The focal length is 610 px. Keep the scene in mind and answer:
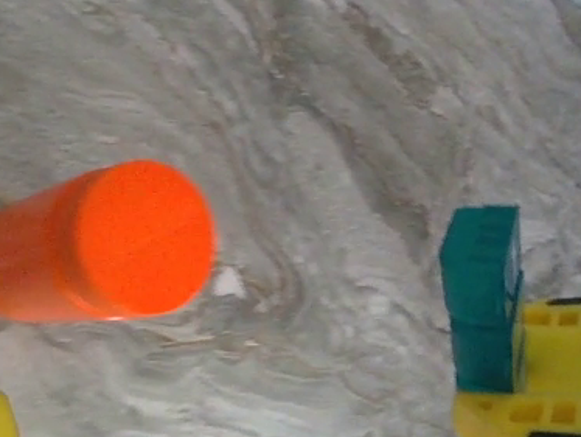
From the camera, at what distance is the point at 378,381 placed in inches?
16.83

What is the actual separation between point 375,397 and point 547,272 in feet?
0.993

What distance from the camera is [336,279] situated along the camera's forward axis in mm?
412

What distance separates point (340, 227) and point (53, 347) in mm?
207

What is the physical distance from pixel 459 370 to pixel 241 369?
0.159 m

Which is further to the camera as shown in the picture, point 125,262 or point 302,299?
point 302,299

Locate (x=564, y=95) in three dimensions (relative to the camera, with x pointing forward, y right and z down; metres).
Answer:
(0.727, 0.335, -0.150)

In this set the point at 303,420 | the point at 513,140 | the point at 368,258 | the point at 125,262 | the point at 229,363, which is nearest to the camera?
the point at 125,262

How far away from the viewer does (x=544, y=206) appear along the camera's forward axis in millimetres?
646

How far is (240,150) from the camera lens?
37.0 centimetres

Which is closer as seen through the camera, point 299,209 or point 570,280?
point 299,209

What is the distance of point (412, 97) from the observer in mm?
503

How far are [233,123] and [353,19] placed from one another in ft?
0.518

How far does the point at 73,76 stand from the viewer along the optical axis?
0.994 feet

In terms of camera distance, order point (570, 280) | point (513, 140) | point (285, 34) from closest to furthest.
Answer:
1. point (285, 34)
2. point (513, 140)
3. point (570, 280)

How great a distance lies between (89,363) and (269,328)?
0.112 metres

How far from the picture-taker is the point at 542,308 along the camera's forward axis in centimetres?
25.5

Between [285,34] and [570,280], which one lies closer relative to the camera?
[285,34]

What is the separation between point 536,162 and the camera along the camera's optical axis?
25.55 inches

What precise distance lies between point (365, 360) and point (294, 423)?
76 mm

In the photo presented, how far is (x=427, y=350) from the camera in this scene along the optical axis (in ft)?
1.545

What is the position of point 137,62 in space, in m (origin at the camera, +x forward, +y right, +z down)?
(0.329, -0.082, -0.084)

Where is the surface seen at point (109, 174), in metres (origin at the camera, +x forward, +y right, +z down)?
(0.191, -0.056, -0.014)
